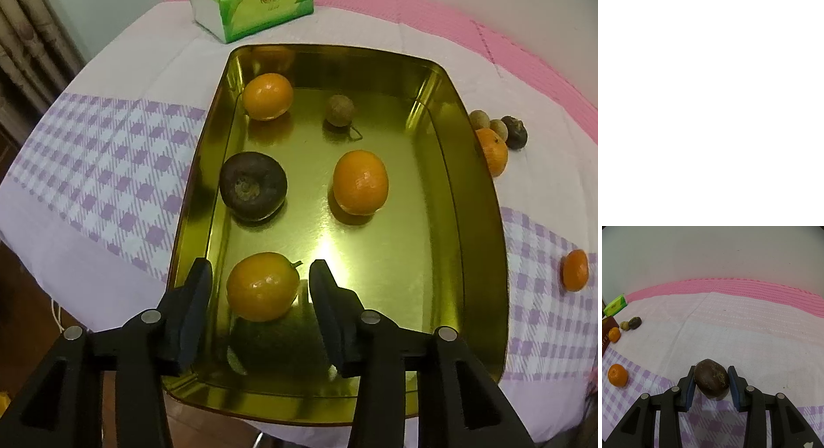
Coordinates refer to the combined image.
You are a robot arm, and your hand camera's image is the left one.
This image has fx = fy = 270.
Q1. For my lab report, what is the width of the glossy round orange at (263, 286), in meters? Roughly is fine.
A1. Roughly 0.04 m.

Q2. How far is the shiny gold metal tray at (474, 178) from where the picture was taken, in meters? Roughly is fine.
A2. Around 0.14 m.

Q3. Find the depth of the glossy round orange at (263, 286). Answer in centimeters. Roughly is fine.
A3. I'd estimate 13 cm.

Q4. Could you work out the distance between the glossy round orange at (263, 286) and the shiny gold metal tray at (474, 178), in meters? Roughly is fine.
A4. My estimate is 0.15 m.

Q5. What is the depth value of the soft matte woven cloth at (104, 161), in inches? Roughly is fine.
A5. The depth is 8 in.

